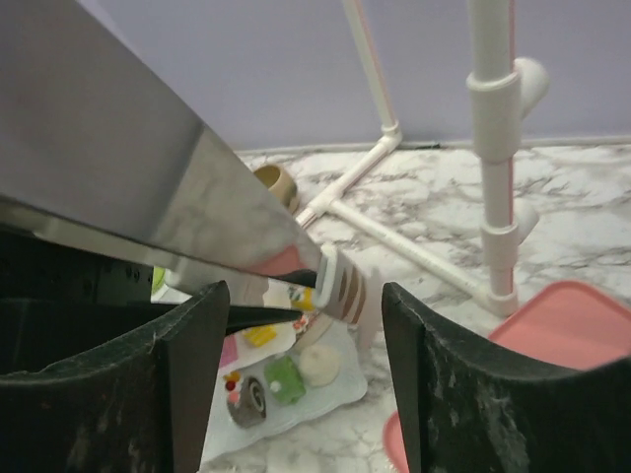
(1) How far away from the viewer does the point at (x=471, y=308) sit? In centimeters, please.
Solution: 50.2 cm, roughly.
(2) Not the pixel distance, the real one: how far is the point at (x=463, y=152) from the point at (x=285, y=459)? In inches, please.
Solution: That's roughly 22.3 in.
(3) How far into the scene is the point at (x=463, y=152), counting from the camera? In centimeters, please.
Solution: It's 69.0 cm away.
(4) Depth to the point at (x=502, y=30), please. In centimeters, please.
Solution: 22.4 cm from the camera.
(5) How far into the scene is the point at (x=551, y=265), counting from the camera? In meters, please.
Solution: 0.496 m, roughly.
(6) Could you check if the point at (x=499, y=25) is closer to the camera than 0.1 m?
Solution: No
